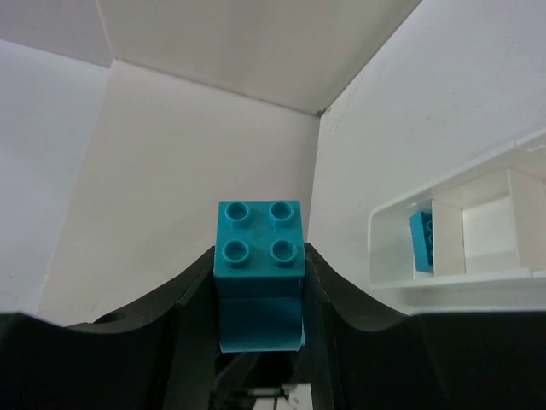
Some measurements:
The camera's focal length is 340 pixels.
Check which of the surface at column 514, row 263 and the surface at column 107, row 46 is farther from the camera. the surface at column 107, row 46
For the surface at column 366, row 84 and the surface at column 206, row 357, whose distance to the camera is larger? the surface at column 366, row 84
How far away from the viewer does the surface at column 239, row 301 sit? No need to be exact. roughly 121 mm
